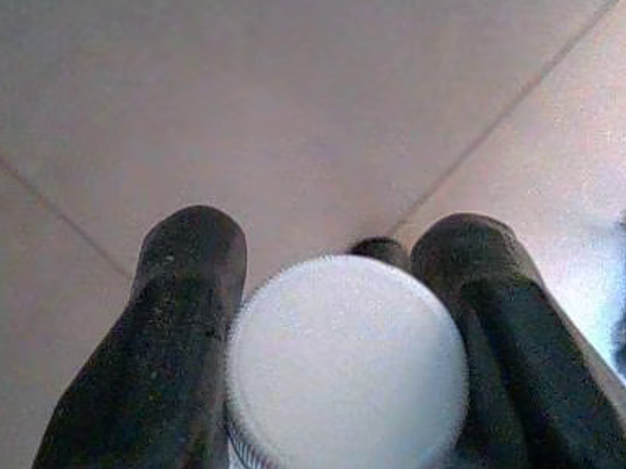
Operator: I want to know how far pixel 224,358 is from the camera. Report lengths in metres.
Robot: 0.073 m
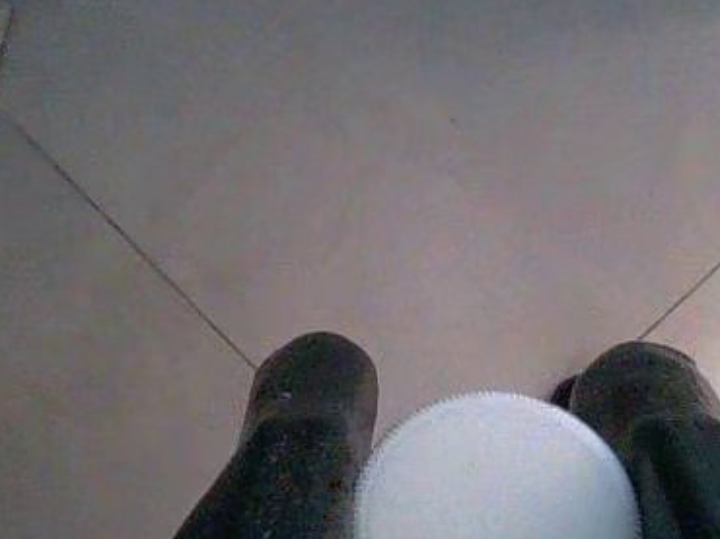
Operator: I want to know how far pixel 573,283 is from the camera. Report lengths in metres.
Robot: 0.610 m
